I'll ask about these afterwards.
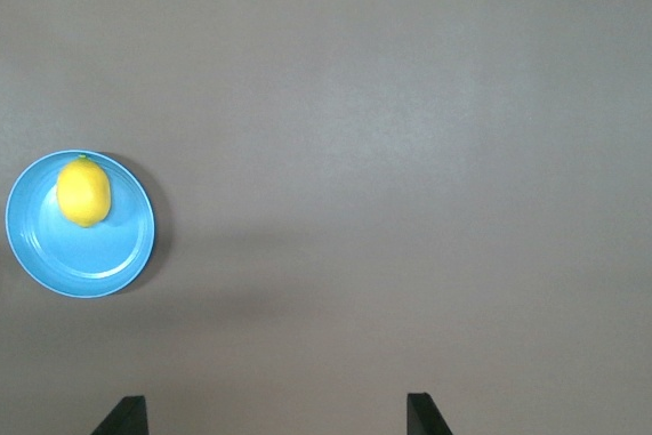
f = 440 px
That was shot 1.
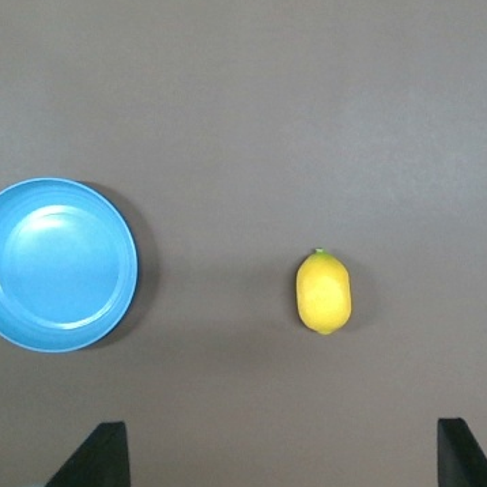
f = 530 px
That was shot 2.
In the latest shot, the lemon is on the right.
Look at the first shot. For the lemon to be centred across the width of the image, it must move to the right.
